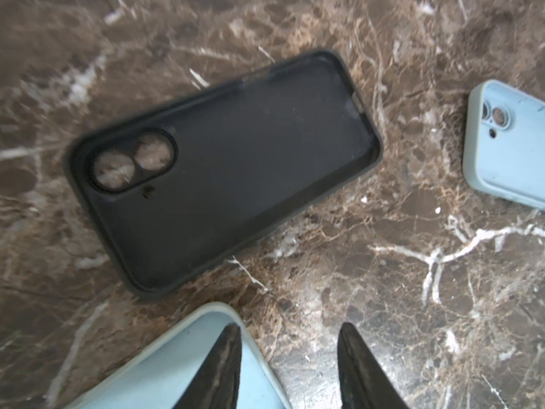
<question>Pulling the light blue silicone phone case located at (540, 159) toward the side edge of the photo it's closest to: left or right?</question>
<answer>Right.</answer>
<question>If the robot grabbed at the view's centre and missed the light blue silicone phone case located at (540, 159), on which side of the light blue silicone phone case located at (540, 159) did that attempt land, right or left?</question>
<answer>Left.</answer>
